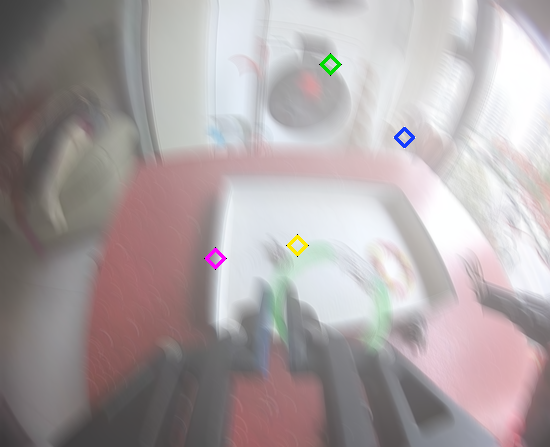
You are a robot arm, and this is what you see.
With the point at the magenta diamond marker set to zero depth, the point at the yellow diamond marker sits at 2.3 in.
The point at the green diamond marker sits 34.2 in from the camera.
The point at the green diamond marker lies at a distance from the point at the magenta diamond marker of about 48.4 in.
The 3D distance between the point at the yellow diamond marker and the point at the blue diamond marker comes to 40.0 in.
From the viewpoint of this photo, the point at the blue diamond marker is 34.1 in away.
